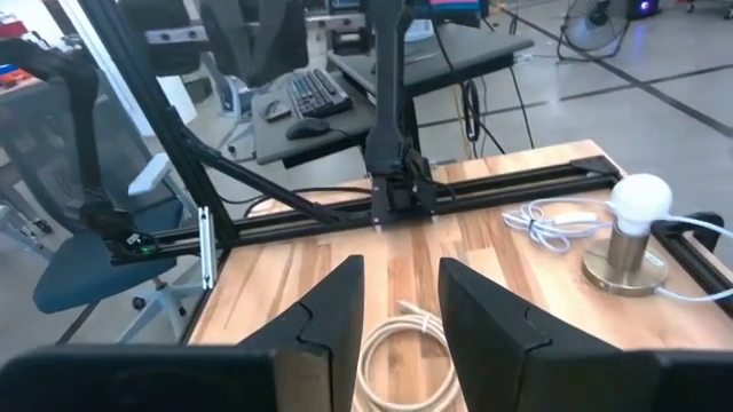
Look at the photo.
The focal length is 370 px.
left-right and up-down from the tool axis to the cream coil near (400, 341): 3.3 cm right and 28.4 cm down
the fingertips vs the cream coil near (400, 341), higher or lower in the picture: higher
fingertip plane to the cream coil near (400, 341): 30.0 cm
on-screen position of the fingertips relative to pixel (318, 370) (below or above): above
